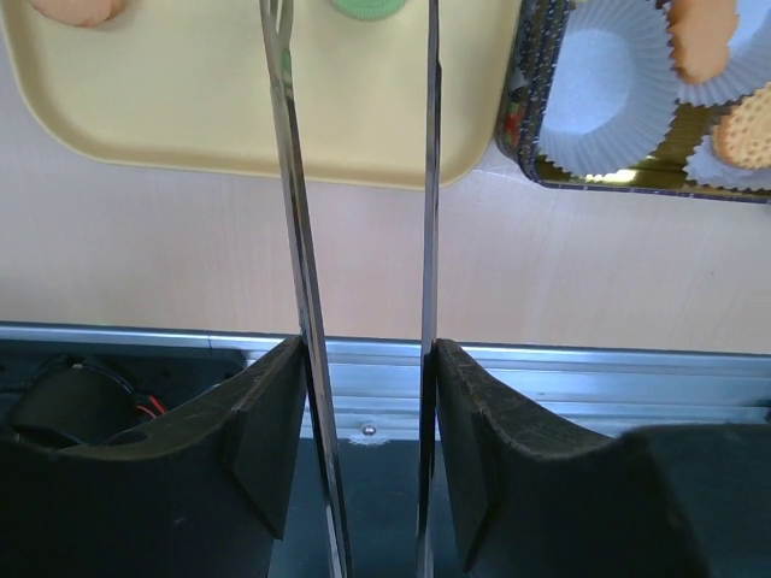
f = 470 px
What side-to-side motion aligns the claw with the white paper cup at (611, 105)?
11.7 centimetres right.

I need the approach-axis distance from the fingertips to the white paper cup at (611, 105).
Approximately 13.8 centimetres.

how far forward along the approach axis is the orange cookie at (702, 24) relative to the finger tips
Approximately 14.0 centimetres.

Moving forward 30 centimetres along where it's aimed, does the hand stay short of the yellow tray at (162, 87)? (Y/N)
N.

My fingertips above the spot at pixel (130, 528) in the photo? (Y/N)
Y.

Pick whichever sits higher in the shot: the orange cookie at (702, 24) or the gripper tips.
The orange cookie at (702, 24).

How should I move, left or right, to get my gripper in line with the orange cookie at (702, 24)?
Right.

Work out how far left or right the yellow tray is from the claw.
10.2 centimetres left.

